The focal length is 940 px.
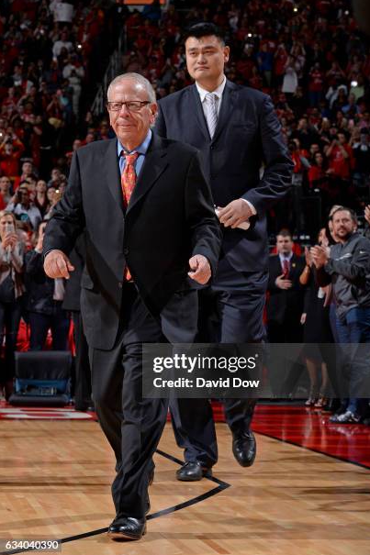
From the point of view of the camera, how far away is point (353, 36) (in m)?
20.0

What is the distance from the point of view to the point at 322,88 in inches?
745

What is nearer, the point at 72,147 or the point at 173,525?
the point at 173,525

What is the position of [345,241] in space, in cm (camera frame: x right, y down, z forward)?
(145, -32, 847)

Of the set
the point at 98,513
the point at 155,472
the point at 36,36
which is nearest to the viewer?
the point at 98,513

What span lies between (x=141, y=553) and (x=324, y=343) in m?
6.41

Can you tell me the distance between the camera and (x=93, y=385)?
393 cm

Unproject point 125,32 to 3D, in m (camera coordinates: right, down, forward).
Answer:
(-1.26, -5.16, 19.76)

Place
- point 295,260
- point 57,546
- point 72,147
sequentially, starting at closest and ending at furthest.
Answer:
point 57,546 < point 295,260 < point 72,147

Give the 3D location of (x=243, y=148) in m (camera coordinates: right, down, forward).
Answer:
(0.31, -0.68, 4.96)

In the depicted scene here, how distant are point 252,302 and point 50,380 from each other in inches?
215

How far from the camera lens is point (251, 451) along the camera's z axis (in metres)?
4.95

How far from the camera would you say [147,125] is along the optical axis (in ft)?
13.1

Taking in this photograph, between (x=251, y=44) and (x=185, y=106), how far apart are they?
15.8m

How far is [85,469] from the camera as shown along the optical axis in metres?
5.71

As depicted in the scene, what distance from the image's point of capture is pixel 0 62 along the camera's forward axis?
18984 mm

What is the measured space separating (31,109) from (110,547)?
1413 centimetres

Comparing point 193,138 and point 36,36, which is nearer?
point 193,138

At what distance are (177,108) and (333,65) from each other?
49.2 ft

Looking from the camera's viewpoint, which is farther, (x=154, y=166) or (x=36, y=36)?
(x=36, y=36)

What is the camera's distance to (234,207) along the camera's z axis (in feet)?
15.5

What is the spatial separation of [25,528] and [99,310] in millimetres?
978

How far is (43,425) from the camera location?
8.12 meters
